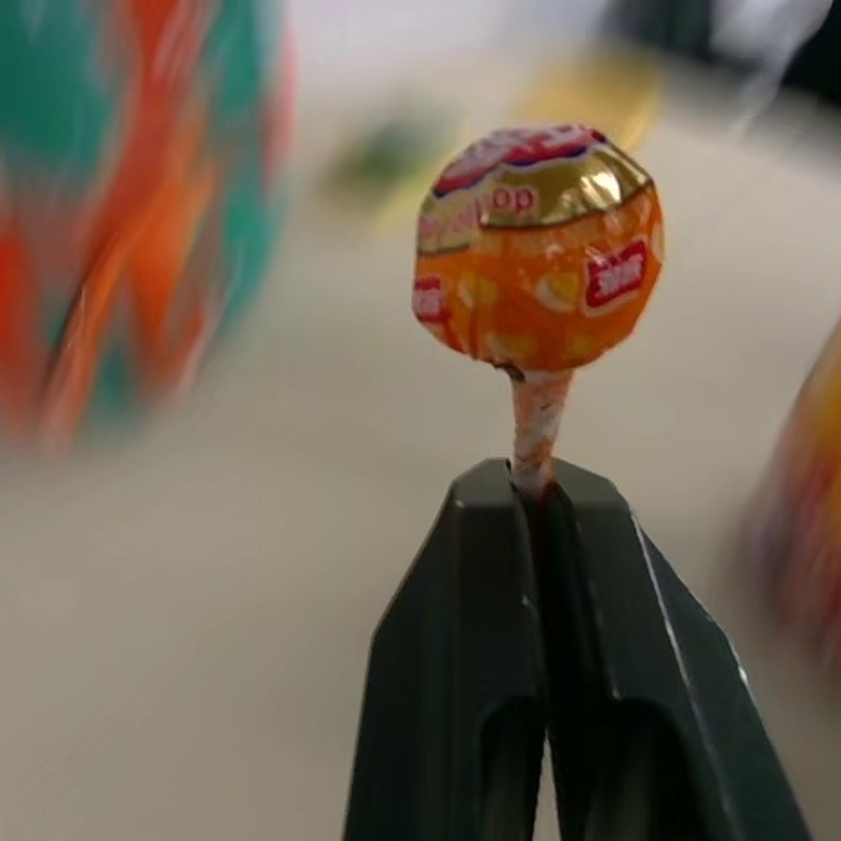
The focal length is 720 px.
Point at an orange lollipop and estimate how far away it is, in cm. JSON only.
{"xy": [539, 245], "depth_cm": 7.6}
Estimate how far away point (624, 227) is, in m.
0.08
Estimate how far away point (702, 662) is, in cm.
6.2
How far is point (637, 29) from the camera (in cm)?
83.6
